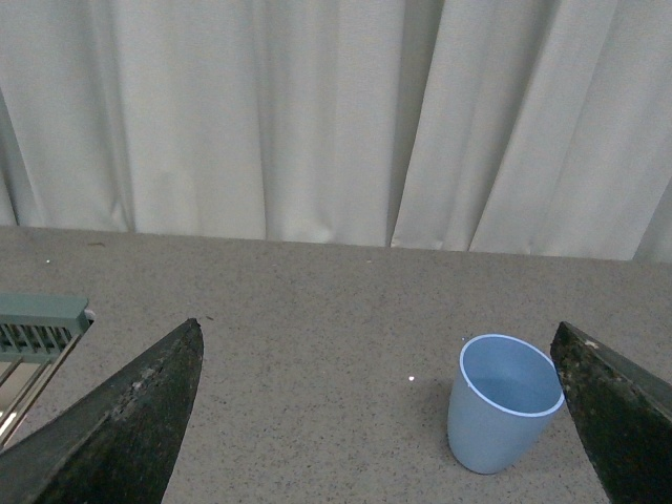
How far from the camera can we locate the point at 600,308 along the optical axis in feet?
1.858

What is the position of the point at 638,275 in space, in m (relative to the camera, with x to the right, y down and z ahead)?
(0.467, 0.027, 0.638)

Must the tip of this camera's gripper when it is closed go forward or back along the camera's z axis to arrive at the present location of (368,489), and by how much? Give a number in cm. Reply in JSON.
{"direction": "forward", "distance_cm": 24.2}

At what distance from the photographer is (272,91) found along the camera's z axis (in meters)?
0.546

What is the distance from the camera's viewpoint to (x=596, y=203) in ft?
1.994

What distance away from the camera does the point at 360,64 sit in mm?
507

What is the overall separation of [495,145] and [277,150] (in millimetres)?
300

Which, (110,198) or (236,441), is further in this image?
(110,198)

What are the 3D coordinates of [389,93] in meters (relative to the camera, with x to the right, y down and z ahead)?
(0.067, -0.206, 0.523)

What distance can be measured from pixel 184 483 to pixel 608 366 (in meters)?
0.351

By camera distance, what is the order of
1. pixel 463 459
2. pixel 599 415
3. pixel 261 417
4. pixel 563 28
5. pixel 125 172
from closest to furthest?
1. pixel 599 415
2. pixel 463 459
3. pixel 261 417
4. pixel 563 28
5. pixel 125 172

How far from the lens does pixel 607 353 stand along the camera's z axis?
85mm

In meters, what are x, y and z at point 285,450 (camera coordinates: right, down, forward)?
(-0.044, 0.169, 0.367)

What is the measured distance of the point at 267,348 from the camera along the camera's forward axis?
46.5 cm

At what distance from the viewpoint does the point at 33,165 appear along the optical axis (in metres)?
0.587

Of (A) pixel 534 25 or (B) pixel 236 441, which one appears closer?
(B) pixel 236 441

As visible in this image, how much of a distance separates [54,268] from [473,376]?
0.550 meters

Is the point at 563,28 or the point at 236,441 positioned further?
the point at 563,28

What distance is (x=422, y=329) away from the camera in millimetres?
507

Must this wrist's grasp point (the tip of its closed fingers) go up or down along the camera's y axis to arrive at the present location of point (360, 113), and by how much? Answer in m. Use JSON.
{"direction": "up", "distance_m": 0.204}

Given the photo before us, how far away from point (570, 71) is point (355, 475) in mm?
510

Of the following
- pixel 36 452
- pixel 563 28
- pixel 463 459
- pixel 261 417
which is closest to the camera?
pixel 36 452

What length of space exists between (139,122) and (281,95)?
199mm

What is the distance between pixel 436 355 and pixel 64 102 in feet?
1.874

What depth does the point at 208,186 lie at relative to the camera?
610 mm

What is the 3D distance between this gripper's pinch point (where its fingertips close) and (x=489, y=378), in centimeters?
31.8

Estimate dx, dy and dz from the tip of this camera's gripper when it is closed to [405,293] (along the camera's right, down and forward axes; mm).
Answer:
(85, 29, 464)
